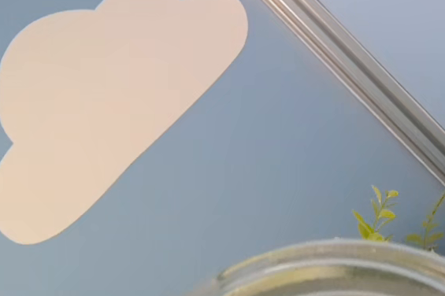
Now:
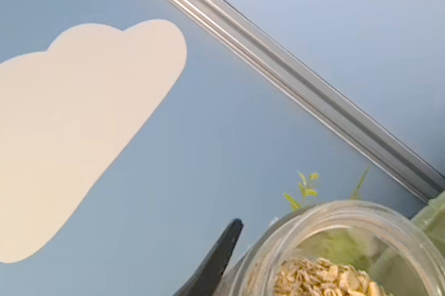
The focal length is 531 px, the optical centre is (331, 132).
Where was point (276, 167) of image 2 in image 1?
[333, 175]
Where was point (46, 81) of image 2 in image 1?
[90, 44]
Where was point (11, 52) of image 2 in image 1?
[55, 6]
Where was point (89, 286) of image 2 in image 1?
[108, 284]
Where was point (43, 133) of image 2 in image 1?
[79, 102]
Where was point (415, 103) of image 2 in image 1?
out of view
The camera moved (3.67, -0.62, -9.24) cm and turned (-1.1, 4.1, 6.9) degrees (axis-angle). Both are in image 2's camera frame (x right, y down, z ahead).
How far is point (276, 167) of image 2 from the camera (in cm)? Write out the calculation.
Match in image 1: (333, 175)
Lens distortion: small
Corrected for the turn = (333, 175) rotated by (1.1, -4.1, -6.9) degrees = (300, 167)
Shift in x = 300 − 276 = 24 px
Pixels from centre = 300 − 331 = -31 px
Depth = (focal length × move right − pixels from centre × move ahead) ÷ shift = (531 × 3.67 − (-31) × (-9.24)) ÷ 24 = (1948.77 − 286.44) ÷ 24 = 1662.33 ÷ 24 = 69.3 cm
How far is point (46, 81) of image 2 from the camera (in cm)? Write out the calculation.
Match in image 1: (90, 44)
Lens distortion: small, but non-square pixels can throw off triangulation
Depth ≈ 60.0 cm
